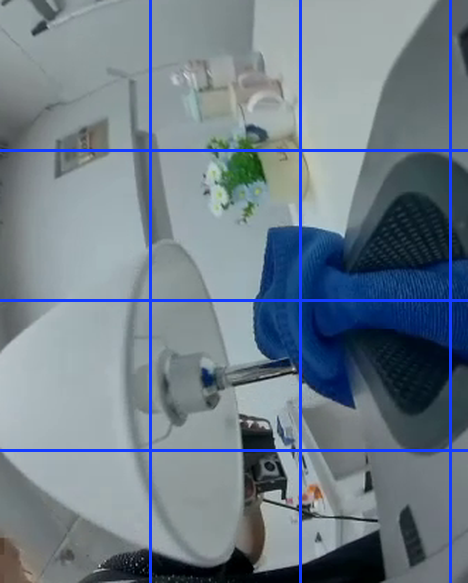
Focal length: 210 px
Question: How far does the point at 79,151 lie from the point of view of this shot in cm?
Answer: 143.0 cm

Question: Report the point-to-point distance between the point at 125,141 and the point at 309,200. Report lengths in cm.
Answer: 175.6 cm

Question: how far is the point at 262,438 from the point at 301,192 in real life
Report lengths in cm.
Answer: 42.3 cm

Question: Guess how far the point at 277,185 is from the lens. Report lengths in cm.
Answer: 36.0 cm

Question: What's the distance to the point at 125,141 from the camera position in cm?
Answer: 140.9 cm

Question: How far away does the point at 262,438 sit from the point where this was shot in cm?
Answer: 27.2 cm

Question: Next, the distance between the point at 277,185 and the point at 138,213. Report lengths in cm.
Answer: 134.8 cm

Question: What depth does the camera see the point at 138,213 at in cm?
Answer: 141.5 cm

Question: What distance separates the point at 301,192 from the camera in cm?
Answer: 37.5 cm

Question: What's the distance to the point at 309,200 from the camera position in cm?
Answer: 37.5 cm

